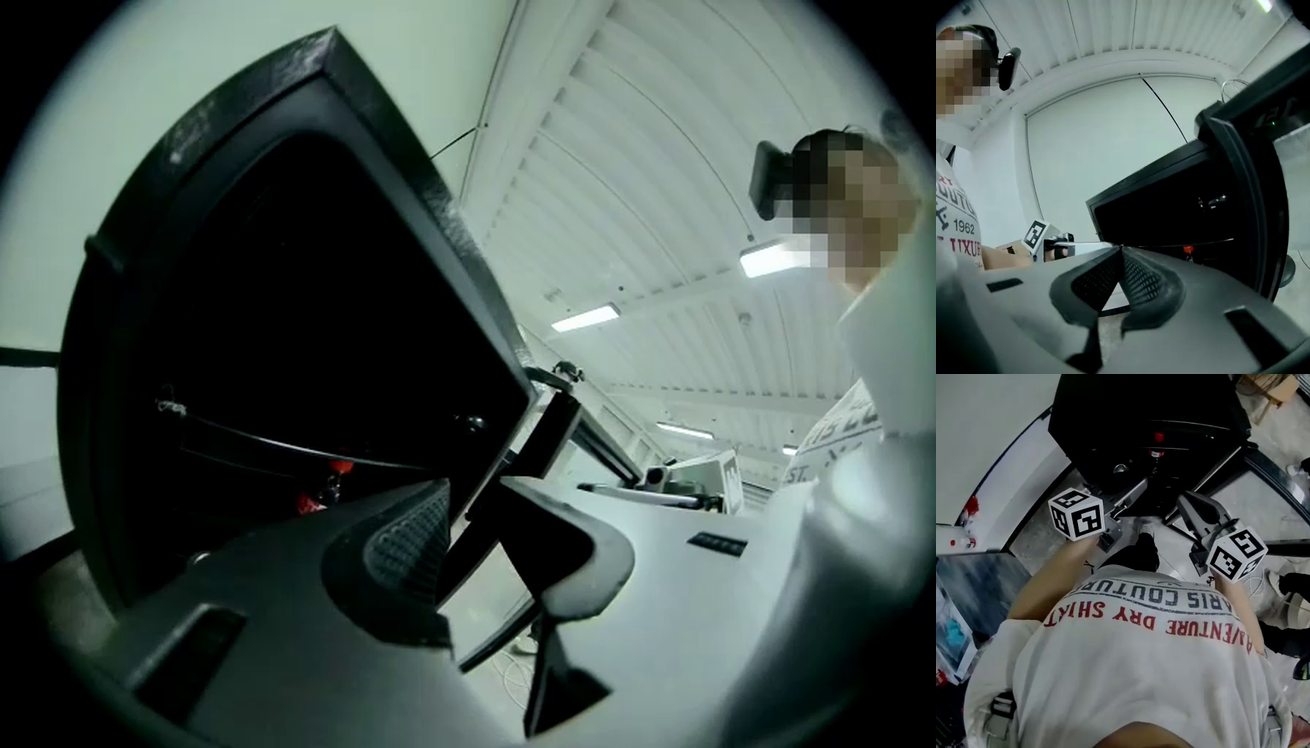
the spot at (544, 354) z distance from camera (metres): 3.9
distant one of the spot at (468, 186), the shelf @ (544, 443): spot at (468, 186)
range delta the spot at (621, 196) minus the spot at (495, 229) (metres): -1.2
